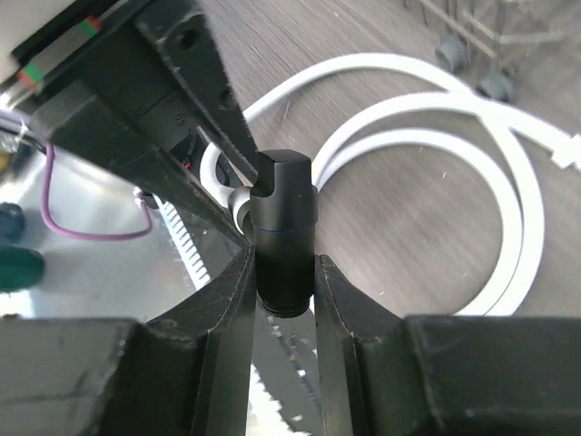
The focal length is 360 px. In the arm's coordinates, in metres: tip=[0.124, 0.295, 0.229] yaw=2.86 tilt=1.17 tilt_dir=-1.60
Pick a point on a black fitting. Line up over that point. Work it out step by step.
Black fitting: at (283, 194)
Going straight down, the gripper lands at: (405, 282)
Error right in the picture ~ 0.016 m, after correcting for the viewing angle (in raw pixels, the point is left of the landing spot)
Error up in the picture ~ 0.019 m
Picture right, in the arm's axes = (cos(yaw), sin(yaw)) = (cos(2.86), sin(2.86)) = (-0.961, 0.278)
Picture up, in the arm's axes = (-sin(yaw), cos(yaw)) = (-0.278, -0.961)
Move = error right * picture right + error up * picture up = 0.016 * (-0.961, 0.278) + 0.019 * (-0.278, -0.961) = (-0.021, -0.014) m
New position = tip + move = (0.124, 0.295) + (-0.021, -0.014) = (0.103, 0.281) m
Distance to move = sqrt((-0.021)**2 + (-0.014)**2) = 0.025 m
Lined up before moving (within 0.02 m)? 0.025 >= 0.02, so no
